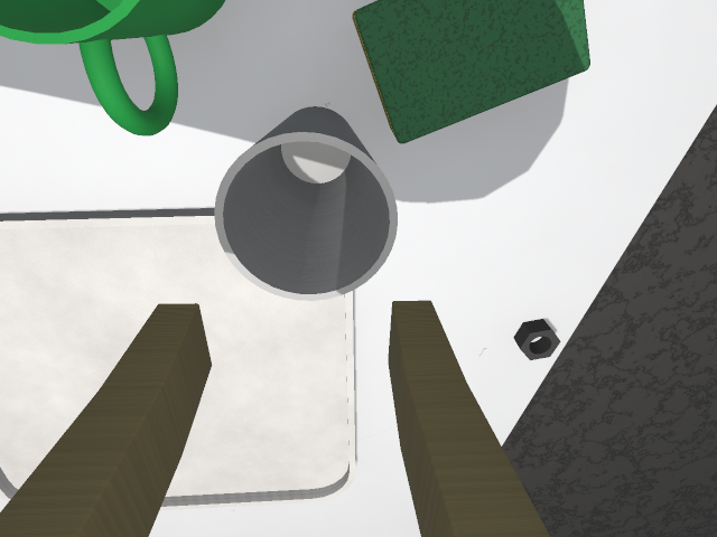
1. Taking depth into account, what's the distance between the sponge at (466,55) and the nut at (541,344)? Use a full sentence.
The 3D distance between the sponge at (466,55) and the nut at (541,344) comes to 21.7 cm.
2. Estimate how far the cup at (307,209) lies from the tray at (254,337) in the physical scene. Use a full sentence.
The segment joining the tray at (254,337) and the cup at (307,209) has a length of 12.5 cm.
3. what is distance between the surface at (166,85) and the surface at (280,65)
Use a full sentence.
The surface at (166,85) and the surface at (280,65) are 6.1 cm apart.
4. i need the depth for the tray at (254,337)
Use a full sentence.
The camera depth at the tray at (254,337) is 31.6 cm.
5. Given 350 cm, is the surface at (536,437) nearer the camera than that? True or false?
true
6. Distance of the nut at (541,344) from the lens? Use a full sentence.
The camera depth at the nut at (541,344) is 33.0 cm.
